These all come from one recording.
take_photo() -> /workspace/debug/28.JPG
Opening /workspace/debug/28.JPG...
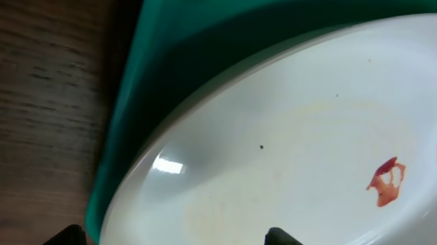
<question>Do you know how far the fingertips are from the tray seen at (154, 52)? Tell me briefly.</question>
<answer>I'd put it at 61 mm.</answer>
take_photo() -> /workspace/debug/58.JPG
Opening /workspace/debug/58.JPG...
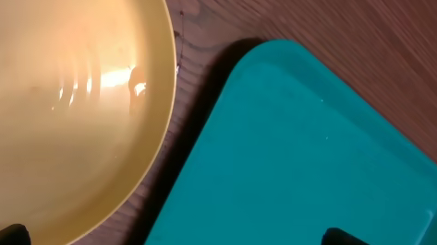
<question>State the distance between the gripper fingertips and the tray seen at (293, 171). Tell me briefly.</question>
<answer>The fingertips are 196 mm from the tray seen at (293, 171).</answer>
